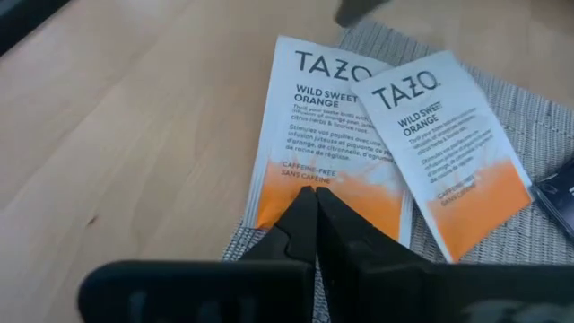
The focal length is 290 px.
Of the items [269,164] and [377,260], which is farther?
[269,164]

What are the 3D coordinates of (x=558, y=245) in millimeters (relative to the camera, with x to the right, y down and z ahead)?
(107, 33, 114)

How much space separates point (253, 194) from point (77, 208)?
56 mm

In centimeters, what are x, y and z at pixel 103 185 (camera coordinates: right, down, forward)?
(-6.0, 0.8, 9.6)

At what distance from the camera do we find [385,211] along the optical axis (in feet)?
0.347

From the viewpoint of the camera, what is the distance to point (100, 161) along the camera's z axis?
0.098 meters

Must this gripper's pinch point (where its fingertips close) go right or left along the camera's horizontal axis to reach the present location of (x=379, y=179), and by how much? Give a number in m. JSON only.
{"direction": "right", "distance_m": 0.025}

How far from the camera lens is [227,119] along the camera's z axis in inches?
4.42

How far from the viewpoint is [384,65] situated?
0.129m

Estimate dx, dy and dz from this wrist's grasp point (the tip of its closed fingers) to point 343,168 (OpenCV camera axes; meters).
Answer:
(0.011, -0.016, 0.000)

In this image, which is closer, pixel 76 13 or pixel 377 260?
pixel 377 260

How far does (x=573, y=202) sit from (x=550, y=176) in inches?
0.49

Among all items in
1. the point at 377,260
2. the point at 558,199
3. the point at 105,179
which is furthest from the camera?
the point at 558,199

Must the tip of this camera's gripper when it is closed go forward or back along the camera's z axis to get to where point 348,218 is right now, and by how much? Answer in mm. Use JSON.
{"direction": "back", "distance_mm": 28}

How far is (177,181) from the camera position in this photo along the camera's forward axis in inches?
3.98

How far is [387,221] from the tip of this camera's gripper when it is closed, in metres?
0.026

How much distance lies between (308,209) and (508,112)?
0.372 ft

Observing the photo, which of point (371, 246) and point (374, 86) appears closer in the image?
point (371, 246)

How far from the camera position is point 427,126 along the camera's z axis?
11.8 centimetres

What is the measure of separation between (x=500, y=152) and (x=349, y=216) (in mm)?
83

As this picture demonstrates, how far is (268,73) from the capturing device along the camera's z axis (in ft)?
0.401

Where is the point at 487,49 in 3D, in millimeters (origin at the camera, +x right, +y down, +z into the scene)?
(103, -57, 147)

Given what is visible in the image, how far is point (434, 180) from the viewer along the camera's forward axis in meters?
0.110

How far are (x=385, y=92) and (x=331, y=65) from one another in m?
0.025

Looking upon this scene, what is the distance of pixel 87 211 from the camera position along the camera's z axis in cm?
9.3

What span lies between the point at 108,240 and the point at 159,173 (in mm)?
26

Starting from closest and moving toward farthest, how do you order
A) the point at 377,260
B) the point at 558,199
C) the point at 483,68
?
the point at 377,260, the point at 558,199, the point at 483,68
